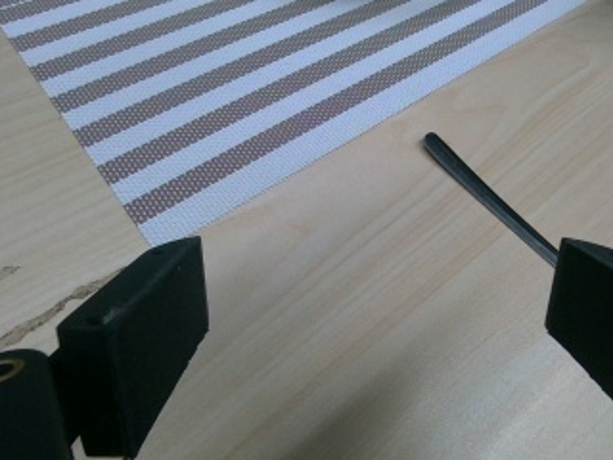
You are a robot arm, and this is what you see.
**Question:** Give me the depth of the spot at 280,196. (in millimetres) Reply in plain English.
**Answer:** The depth of the spot at 280,196 is 173 millimetres.

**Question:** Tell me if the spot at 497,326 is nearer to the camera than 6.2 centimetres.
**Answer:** no

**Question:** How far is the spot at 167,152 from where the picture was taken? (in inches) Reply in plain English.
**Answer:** Measured from the camera, the spot at 167,152 is 7.1 inches away.

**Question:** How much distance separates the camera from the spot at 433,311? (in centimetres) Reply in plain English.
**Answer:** Along the camera's viewing axis, the spot at 433,311 is 15.2 centimetres out.

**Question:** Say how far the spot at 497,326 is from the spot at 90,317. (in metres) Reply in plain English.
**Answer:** The distance separating the spot at 497,326 and the spot at 90,317 is roughly 0.136 metres.

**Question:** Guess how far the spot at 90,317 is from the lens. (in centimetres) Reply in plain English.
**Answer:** Along the camera's viewing axis, the spot at 90,317 is 6.5 centimetres out.

